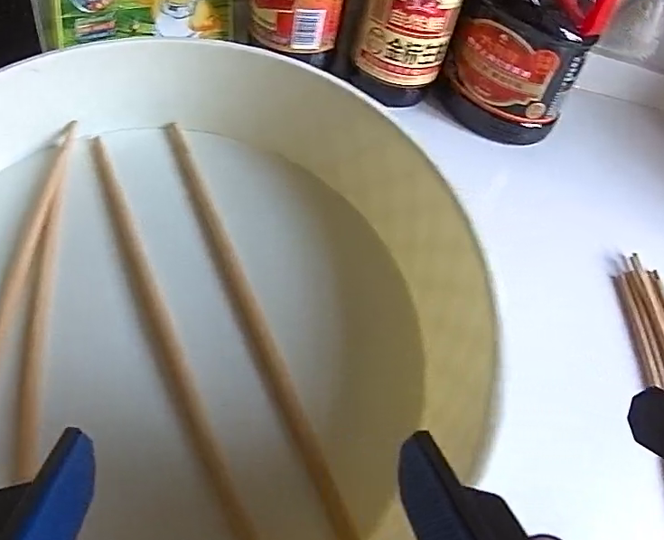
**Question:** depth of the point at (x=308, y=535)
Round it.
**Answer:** 19 cm

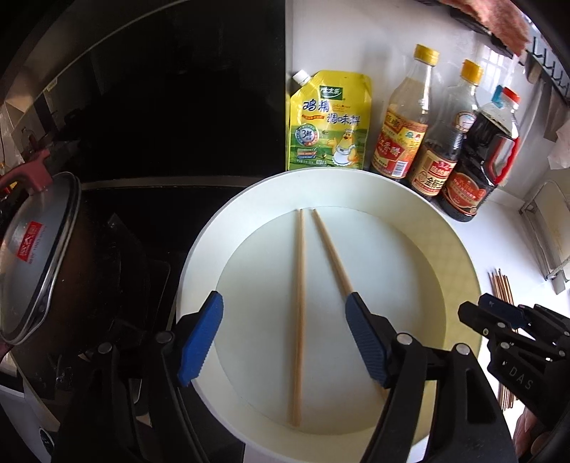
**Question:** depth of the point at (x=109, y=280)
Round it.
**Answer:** 16 cm

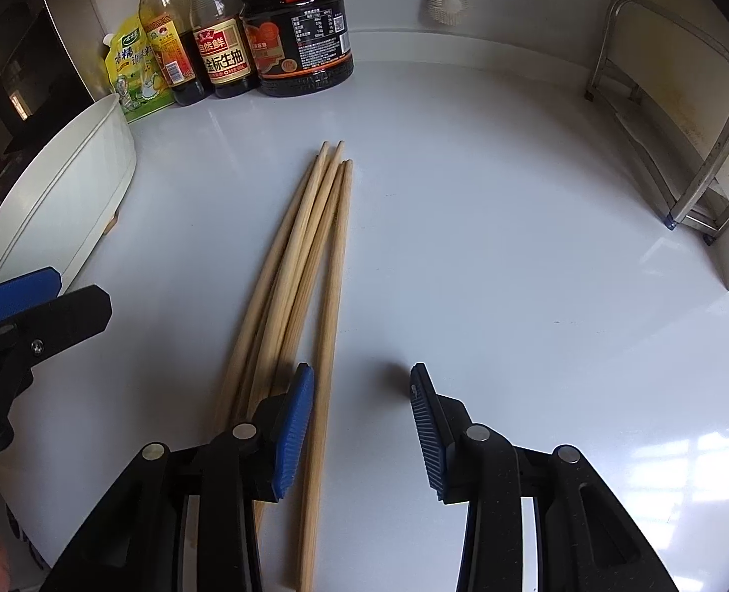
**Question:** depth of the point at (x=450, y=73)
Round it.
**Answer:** 26 cm

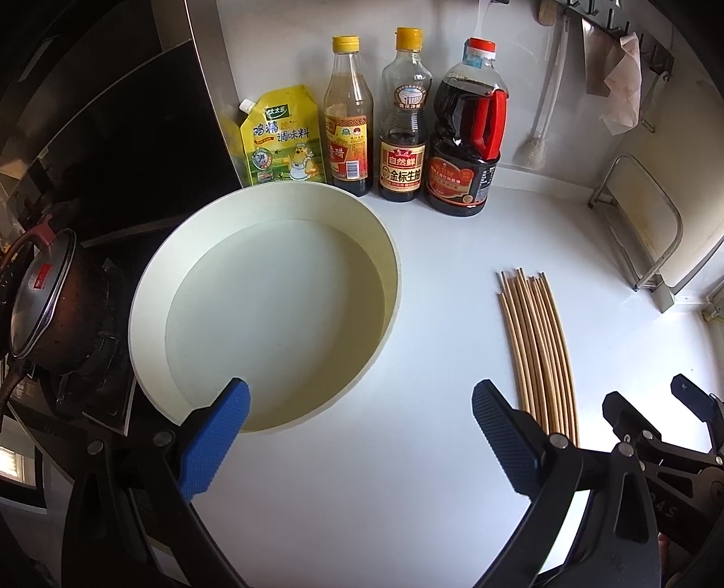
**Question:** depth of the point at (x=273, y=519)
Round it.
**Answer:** 19 cm

